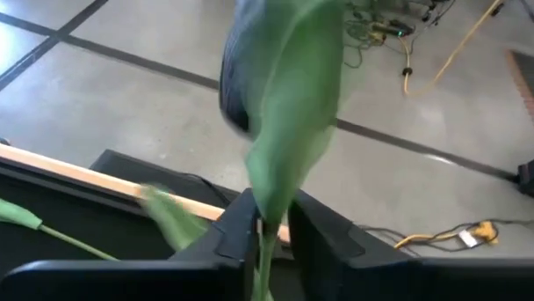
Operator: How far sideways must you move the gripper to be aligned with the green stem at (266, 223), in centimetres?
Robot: left 0.6cm
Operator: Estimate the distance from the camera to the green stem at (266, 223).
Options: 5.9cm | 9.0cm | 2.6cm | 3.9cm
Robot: 9.0cm
